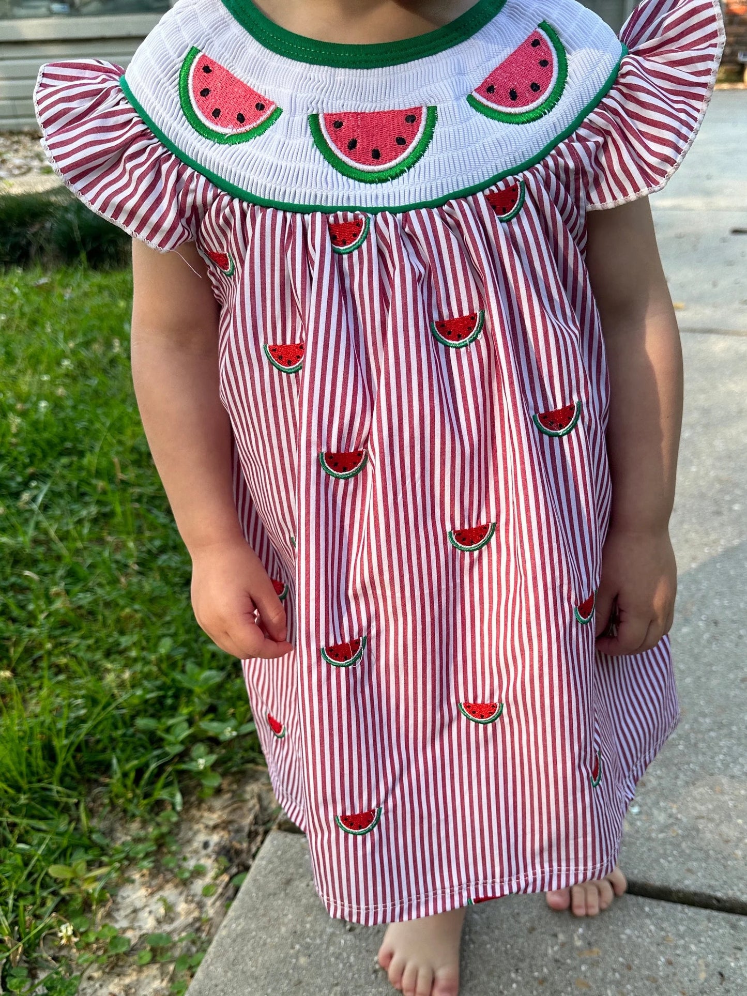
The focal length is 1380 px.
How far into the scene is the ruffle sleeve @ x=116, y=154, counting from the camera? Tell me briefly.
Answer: In this image, the depth of the ruffle sleeve @ x=116, y=154 is roughly 0.606 m.
